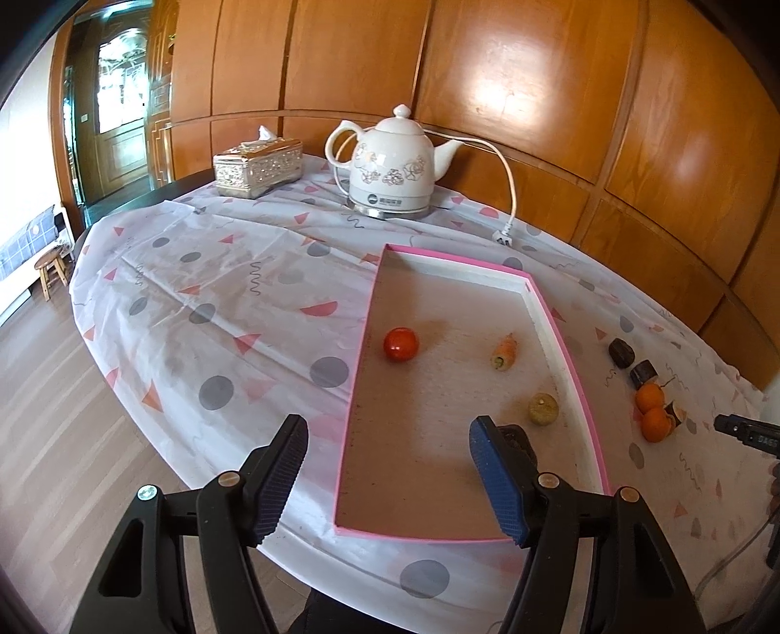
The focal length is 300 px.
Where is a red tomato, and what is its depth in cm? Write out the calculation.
Pixel: (402, 344)
Opposite edges: (383, 344), (418, 344)
Span in the image = 418 - 383 = 35 px
Actual span ≈ 2.8 cm
Distance from the camera = focal length × actual span / span in the image = 300 × 2.8 / 35 = 24.0 cm
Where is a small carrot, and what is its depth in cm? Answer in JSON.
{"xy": [502, 360], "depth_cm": 24.4}
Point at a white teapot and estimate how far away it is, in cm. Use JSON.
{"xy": [396, 166], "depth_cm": 41.2}
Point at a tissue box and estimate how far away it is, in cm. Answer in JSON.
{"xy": [247, 170], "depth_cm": 45.4}
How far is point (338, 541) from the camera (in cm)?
15.7
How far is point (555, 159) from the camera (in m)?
0.408
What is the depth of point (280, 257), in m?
0.351
